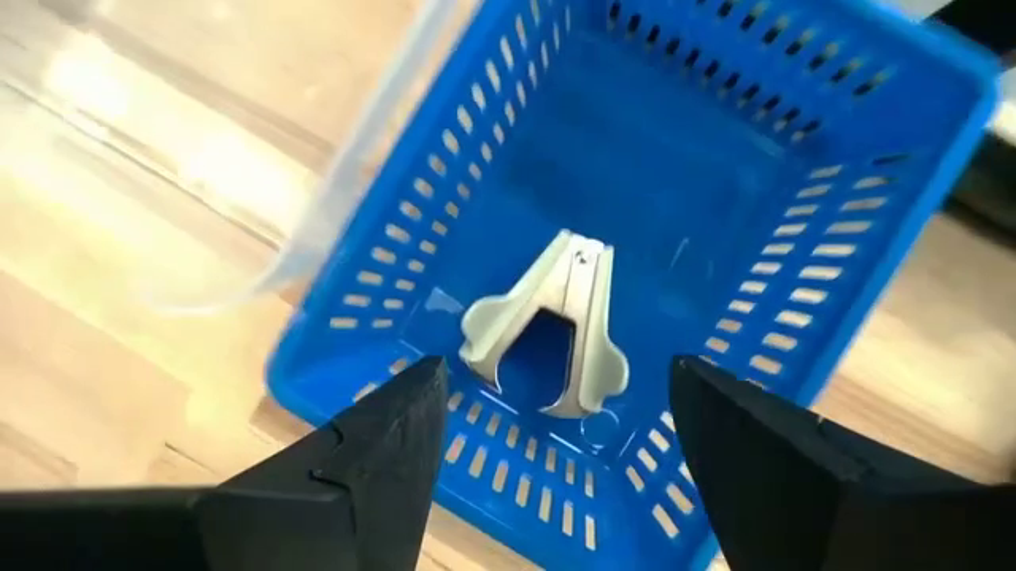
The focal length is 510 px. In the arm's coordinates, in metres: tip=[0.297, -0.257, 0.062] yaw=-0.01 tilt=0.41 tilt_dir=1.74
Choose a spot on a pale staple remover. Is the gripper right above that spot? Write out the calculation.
Pale staple remover: at (586, 302)
Going straight down, the gripper lands at: (564, 354)
Gap right in the image: about 0.007 m
Gap up in the image: about 0.016 m
Image right, in the arm's axes = (cos(yaw), sin(yaw)) = (cos(-0.01), sin(-0.01)) = (1.000, -0.010)
Image up, in the arm's axes = (-sin(yaw), cos(yaw)) = (0.010, 1.000)
Move = gap right * image right + gap up * image up = 0.007 * (1.000, -0.010) + 0.016 * (0.010, 1.000) = (0.007, 0.016) m
New position = tip + move = (0.297, -0.257) + (0.007, 0.016) = (0.304, -0.241) m
Distance to move = sqrt(0.007^2 + 0.016^2) = 0.017 m
Lined up (within 0.02 m)? 0.017 < 0.02, so yes
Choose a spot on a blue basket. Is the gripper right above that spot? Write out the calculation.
Blue basket: at (826, 238)
Going straight down, the gripper lands at: (564, 354)
Gap right in the image: about 0.072 m
Gap up in the image: about 0.033 m
Image right, in the arm's axes = (cos(yaw), sin(yaw)) = (cos(-0.01), sin(-0.01)) = (1.000, -0.010)
Image up, in the arm's axes = (-sin(yaw), cos(yaw)) = (0.010, 1.000)
Move = gap right * image right + gap up * image up = 0.072 * (1.000, -0.010) + 0.033 * (0.010, 1.000) = (0.072, 0.032) m
New position = tip + move = (0.297, -0.257) + (0.072, 0.032) = (0.369, -0.225) m
Distance to move = sqrt(0.072^2 + 0.032^2) = 0.079 m
Lined up (within 0.02 m)? 0.079 >= 0.02, so no
